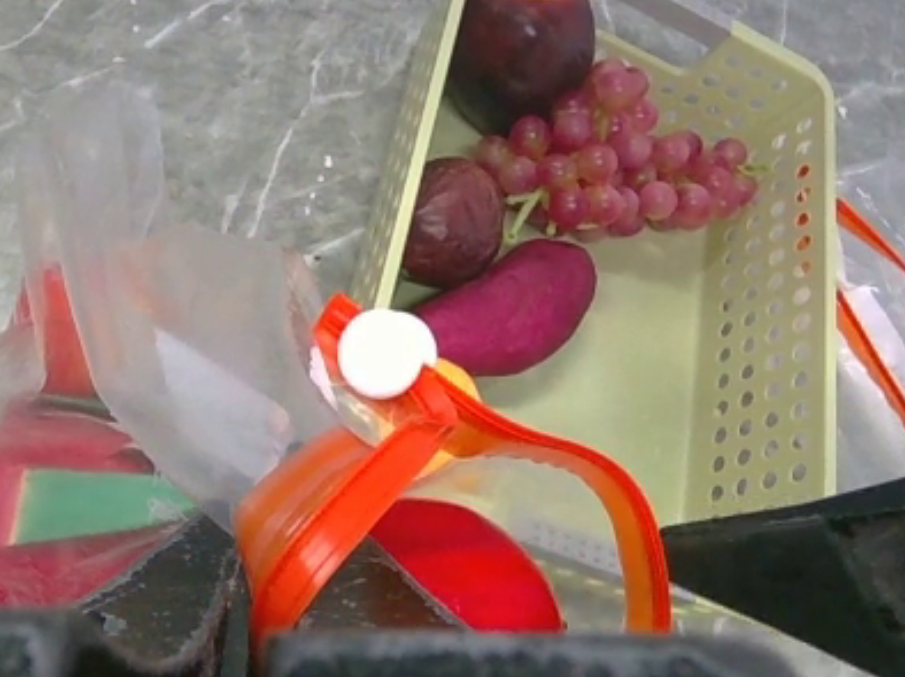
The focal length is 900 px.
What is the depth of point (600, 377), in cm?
44.5
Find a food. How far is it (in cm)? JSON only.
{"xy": [499, 324], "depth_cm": 38.3}
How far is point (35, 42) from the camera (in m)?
0.405
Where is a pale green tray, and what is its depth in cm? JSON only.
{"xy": [692, 372], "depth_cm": 46.6}
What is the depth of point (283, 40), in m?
0.452
